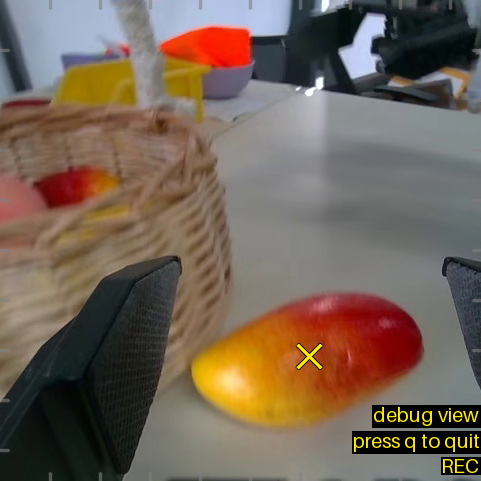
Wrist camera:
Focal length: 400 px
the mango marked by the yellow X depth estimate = 17.2 centimetres
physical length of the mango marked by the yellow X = 10.1 centimetres
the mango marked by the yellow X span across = 5.3 centimetres
